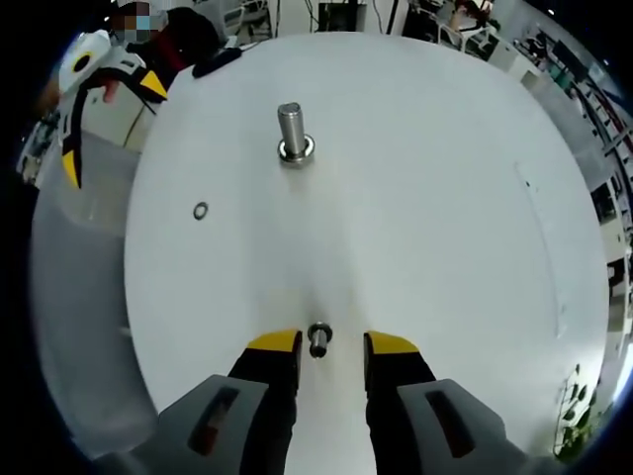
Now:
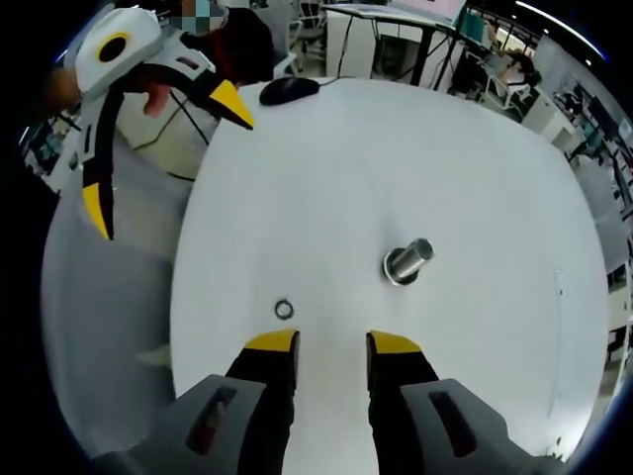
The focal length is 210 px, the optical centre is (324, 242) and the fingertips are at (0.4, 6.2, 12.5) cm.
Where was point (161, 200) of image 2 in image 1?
[125, 176]
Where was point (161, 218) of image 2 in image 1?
[122, 194]
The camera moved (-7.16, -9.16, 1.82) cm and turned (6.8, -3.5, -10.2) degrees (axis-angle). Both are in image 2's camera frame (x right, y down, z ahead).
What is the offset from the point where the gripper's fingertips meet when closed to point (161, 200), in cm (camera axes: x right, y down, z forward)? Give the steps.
Match in image 1: (125, 176)
Lens distortion: too large to triangulate
Depth by eye ~ 20.8 cm
Right of the camera ~ -21.0 cm
Down from the camera ~ -5.4 cm
Offset = (right, down, depth) - fingertips = (-21.0, -5.4, 20.8) - (0.4, 6.2, 12.5) = (-21.4, -11.6, 8.3) cm
Would the fingertips close on that exact spot? no
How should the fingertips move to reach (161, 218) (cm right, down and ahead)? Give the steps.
Match in image 1: (122, 194)
Lens distortion: too large to triangulate
Depth by eye ~ 21.0 cm
Right of the camera ~ -20.9 cm
Down from the camera ~ -3.1 cm
Offset = (right, down, depth) - fingertips = (-20.9, -3.1, 21.0) - (0.4, 6.2, 12.5) = (-21.3, -9.3, 8.5) cm
Would the fingertips close on that exact spot? no
